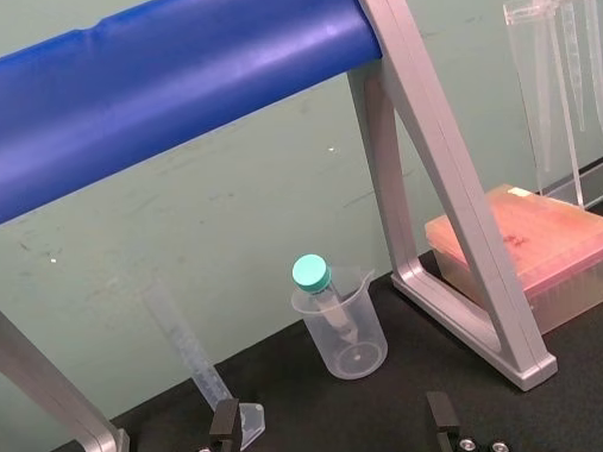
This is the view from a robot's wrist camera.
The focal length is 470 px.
The distance between the lens and the point at (466,446) is 13.7 cm.
The distance of the point at (95,359) from the point at (466,446) is about 69.4 cm.
Comparing how far the point at (396,246) and the point at (16,415) are from the camera, the farther is the point at (16,415).
From the point at (253,370) to the point at (460,275) it is 18.6 cm.
The depth of the point at (459,63) is 71.0 cm.
Of the point at (95,359) and the point at (253,370), the one in front from the camera's view is the point at (253,370).
From where the picture was taken, the point at (460,275) is about 34.3 cm away.
